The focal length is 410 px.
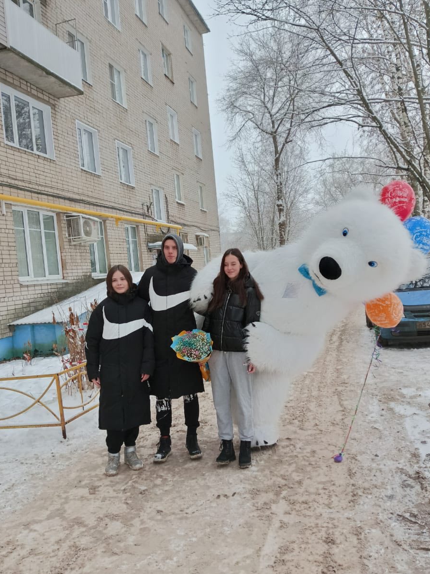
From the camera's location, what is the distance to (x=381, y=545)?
2.26 metres

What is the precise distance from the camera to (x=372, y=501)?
2.69 m

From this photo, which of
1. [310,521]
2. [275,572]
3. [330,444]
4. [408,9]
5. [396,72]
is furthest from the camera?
[396,72]

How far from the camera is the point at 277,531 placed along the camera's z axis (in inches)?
96.0

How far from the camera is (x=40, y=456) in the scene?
12.3 feet

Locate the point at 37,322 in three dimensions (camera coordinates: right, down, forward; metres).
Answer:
(-3.42, 0.69, 7.90)

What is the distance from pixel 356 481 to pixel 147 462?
172 centimetres

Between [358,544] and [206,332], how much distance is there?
1749mm

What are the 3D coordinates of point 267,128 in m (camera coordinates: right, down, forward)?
(2.33, -7.08, 18.22)

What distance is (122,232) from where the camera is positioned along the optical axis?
39.9 feet

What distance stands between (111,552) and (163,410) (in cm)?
126

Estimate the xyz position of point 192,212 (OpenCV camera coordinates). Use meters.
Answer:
(-0.94, -3.18, 17.57)

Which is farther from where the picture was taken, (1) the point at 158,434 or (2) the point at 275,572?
(1) the point at 158,434

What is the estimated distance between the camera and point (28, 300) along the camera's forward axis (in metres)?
8.48

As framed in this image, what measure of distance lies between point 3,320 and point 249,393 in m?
6.31

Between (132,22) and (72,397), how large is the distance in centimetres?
1349

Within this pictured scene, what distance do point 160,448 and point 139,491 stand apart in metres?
0.52

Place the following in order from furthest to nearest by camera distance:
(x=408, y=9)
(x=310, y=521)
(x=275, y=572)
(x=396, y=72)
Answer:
(x=396, y=72) > (x=408, y=9) > (x=310, y=521) > (x=275, y=572)

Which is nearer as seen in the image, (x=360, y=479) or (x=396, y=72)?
(x=360, y=479)

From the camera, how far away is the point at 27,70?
27.7 feet

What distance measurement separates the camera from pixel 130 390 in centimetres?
331

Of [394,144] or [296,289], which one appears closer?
[296,289]

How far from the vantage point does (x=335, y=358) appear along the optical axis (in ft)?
21.6
